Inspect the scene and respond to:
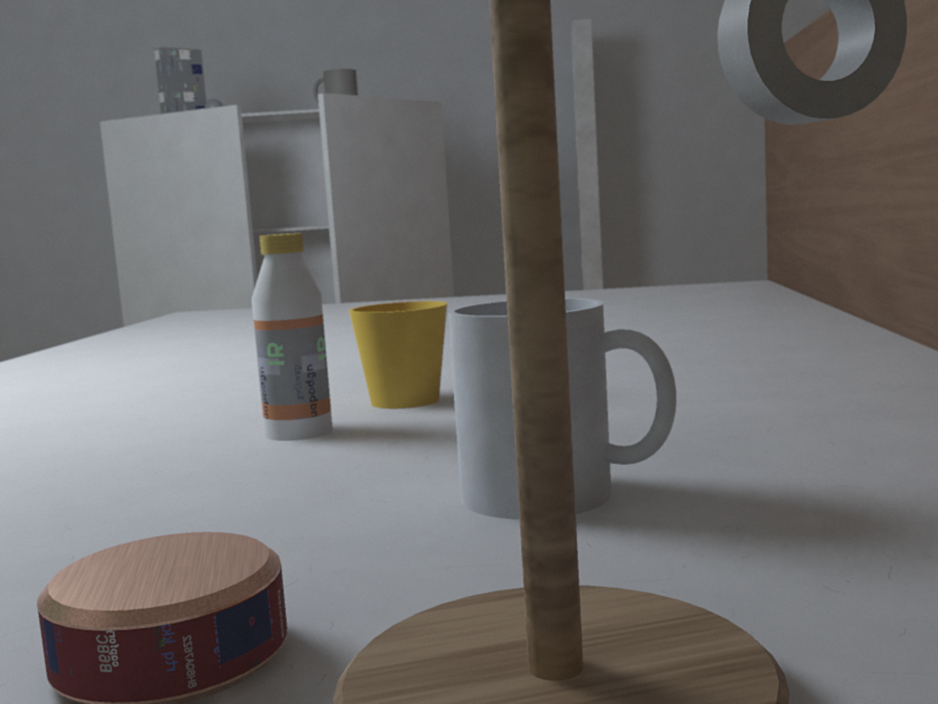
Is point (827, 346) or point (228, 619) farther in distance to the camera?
point (827, 346)

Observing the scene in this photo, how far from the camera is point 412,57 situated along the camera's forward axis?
9.975 ft

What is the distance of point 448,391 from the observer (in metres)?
0.849

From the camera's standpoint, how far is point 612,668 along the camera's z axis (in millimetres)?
304

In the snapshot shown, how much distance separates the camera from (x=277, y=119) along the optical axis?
234.5 cm

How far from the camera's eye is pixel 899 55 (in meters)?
0.309

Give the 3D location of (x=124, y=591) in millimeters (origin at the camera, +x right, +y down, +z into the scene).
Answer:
(-118, 82, 336)

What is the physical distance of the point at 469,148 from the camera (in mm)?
3089

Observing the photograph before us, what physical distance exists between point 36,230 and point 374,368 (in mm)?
2628

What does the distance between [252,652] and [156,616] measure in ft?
0.123

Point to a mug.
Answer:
(588, 404)

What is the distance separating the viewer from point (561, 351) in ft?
0.938

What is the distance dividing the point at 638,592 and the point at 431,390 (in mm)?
450

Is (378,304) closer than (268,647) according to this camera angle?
No

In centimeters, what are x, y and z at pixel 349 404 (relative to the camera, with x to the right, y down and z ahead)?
(-10.0, 4.4, 82.1)

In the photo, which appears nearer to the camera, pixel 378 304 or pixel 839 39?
pixel 839 39

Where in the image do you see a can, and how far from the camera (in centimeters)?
(162, 619), 31.9 centimeters

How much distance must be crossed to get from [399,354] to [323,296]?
66.96 inches

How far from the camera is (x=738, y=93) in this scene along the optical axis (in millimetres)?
316
